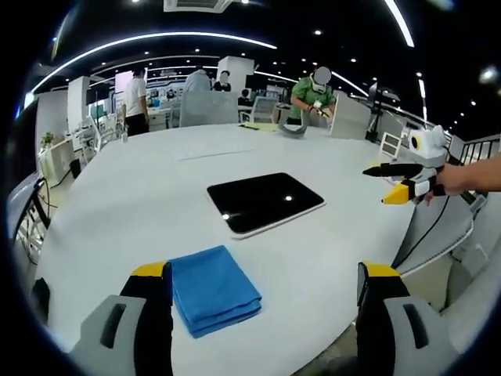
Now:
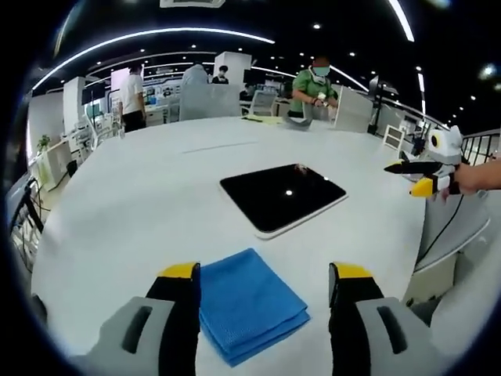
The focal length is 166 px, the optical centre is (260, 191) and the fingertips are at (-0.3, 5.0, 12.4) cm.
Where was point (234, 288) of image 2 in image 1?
[204, 277]
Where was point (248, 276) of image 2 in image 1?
[217, 268]
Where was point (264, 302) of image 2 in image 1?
[225, 290]
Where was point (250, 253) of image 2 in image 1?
[221, 249]
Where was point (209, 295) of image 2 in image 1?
[183, 282]
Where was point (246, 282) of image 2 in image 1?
[214, 273]
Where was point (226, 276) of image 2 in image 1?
[199, 266]
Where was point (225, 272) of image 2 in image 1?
[199, 263]
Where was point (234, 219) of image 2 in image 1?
[215, 223]
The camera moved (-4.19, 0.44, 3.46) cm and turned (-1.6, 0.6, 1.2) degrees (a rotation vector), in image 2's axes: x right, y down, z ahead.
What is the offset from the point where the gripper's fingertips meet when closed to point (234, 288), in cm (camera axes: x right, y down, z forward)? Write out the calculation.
Same point in image 1: (204, 277)
Lens distortion: too large to triangulate
Depth by eye ≈ 14.0 cm
Right of the camera ≈ -2.5 cm
Down from the camera ≈ 9.4 cm
Offset = (right, down, depth) - fingertips = (-2.5, 9.4, 14.0) - (-0.3, 5.0, 12.4) = (-2.2, 4.4, 1.6) cm
Between the fingers? no
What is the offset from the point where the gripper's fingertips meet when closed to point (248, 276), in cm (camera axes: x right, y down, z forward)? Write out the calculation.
Same point in image 1: (217, 268)
Lens distortion: too large to triangulate
Depth by eye ≈ 15.3 cm
Right of the camera ≈ -1.2 cm
Down from the camera ≈ 8.7 cm
Offset = (right, down, depth) - fingertips = (-1.2, 8.7, 15.3) - (-0.3, 5.0, 12.4) = (-0.9, 3.7, 2.9) cm
Between the fingers? no
